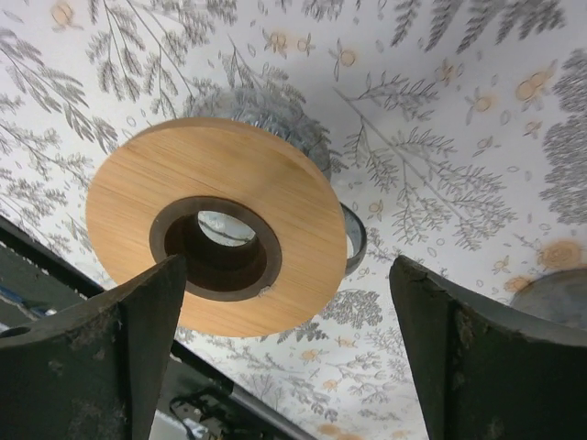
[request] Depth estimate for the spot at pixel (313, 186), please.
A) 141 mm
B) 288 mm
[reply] A
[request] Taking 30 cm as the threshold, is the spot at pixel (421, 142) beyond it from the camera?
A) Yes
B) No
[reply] B
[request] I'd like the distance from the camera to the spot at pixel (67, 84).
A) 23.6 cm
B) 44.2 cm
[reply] A
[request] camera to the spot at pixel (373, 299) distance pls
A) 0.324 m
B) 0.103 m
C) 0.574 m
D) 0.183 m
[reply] A
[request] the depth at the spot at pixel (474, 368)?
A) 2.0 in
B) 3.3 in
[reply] B
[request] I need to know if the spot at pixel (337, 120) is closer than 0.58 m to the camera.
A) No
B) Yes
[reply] B
